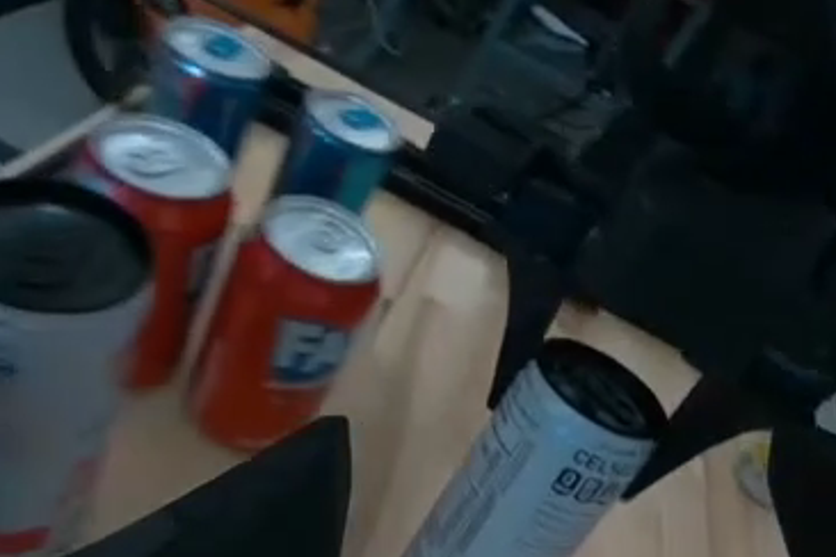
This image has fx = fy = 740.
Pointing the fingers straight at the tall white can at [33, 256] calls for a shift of 14 cm to the left and 1 cm up.
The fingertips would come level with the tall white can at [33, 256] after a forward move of 10 cm.
